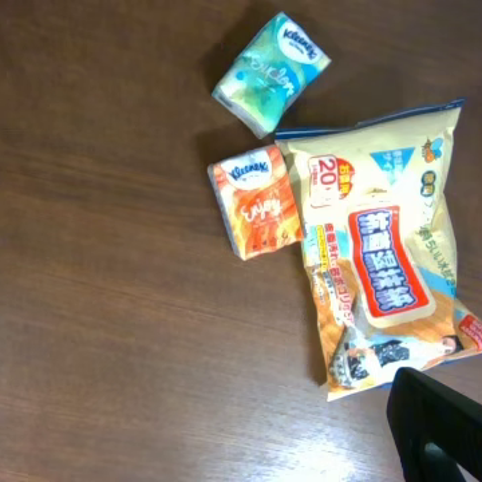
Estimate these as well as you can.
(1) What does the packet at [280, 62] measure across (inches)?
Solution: 2.0 inches.
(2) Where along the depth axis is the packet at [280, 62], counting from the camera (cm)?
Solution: 31.4 centimetres.
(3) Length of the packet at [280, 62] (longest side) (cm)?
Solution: 7.6 centimetres.
